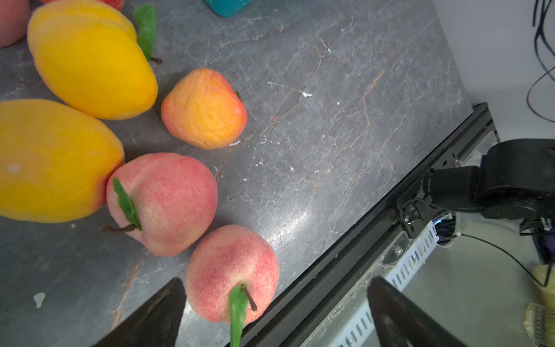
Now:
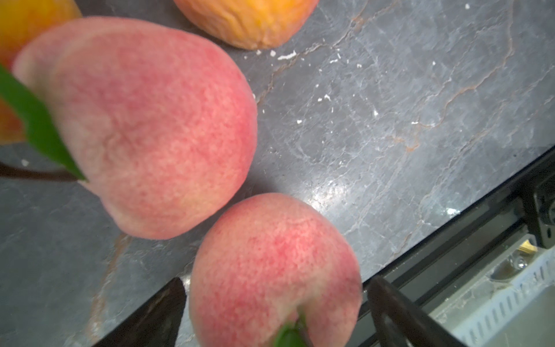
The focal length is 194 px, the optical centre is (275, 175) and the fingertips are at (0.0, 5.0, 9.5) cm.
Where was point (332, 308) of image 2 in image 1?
[259, 278]
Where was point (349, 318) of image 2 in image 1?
[269, 282]
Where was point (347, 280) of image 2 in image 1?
[267, 263]
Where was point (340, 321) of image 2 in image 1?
[264, 284]
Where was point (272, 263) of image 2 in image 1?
[227, 257]
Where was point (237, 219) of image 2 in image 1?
[210, 240]
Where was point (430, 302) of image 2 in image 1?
[345, 285]
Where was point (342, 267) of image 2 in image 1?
[263, 256]
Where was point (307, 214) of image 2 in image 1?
[245, 233]
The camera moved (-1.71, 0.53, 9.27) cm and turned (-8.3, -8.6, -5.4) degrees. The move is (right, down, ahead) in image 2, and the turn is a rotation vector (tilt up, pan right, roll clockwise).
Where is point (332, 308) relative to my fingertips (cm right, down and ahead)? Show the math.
Same point in image 1: (259, 278)
Lens distortion: small, but non-square pixels can throw off triangulation
Depth by eye ≈ 7.6 cm
Right of the camera ≈ 2.2 cm
Down from the camera ≈ 4.9 cm
Offset = (right, down, depth) − fingertips = (2.2, 4.9, 7.6) − (0.0, 5.0, 9.5) = (2.2, -0.1, -1.9) cm
Between the fingers? maybe
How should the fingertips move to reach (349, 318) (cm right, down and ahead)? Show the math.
Same point in image 1: (269, 282)
Lens distortion: small
Corrected for the turn = (269, 282) rotated by (8.3, 8.6, 5.4) degrees = (289, 248)
Shift in y = 248 − 318 = -70 px
Pixels from centre = 248 − 175 = 73 px
Depth = (focal length × move down − pixels from centre × move ahead) / shift = (194 × 0.53 − 73 × 9.27) / (-70) = (102.82 − 676.71) / (-70) = -573.89 / (-70) = 8.2 cm
Right of the camera ≈ 3.1 cm
Down from the camera ≈ 5.6 cm
Offset = (right, down, depth) − fingertips = (3.1, 5.6, 8.2) − (0.0, 5.0, 9.5) = (3.1, 0.6, -1.3) cm
Between the fingers? maybe
